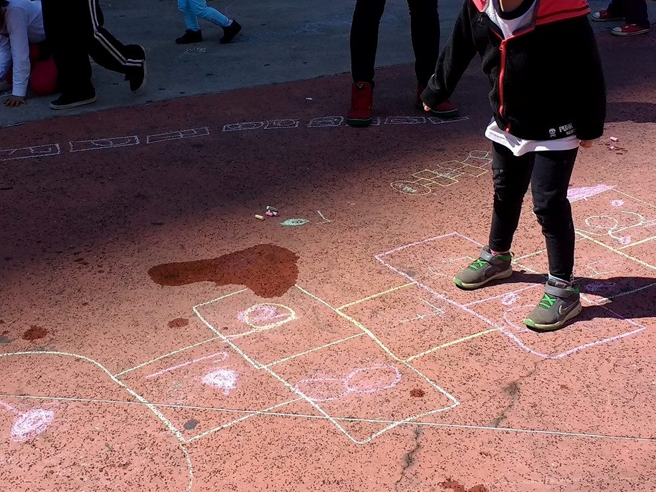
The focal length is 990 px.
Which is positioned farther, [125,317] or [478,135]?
[478,135]

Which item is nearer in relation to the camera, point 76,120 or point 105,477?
point 105,477

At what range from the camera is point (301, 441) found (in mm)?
2744

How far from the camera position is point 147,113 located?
544cm

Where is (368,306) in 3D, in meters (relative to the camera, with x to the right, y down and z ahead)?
(0.13, 0.21, 3.42)

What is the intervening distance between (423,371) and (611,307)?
77cm

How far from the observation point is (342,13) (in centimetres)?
744

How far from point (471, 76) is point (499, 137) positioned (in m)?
2.75

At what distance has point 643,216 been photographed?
13.3 feet

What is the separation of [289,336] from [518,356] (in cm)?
72

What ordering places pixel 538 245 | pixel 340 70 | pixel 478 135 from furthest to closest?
pixel 340 70 > pixel 478 135 > pixel 538 245

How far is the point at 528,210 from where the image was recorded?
419 centimetres

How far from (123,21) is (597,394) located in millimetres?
5497

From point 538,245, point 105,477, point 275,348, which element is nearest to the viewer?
point 105,477

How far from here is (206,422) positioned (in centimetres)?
282

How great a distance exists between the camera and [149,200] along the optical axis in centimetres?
432

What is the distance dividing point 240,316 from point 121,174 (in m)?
1.55

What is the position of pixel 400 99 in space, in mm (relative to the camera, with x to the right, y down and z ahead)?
(404, -819, 5570)

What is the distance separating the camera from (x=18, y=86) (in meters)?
5.60

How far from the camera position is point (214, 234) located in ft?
13.0

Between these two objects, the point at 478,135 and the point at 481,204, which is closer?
the point at 481,204

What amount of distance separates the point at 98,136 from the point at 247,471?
115 inches

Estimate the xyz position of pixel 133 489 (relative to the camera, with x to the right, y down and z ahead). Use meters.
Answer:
(-0.51, 0.64, 2.57)
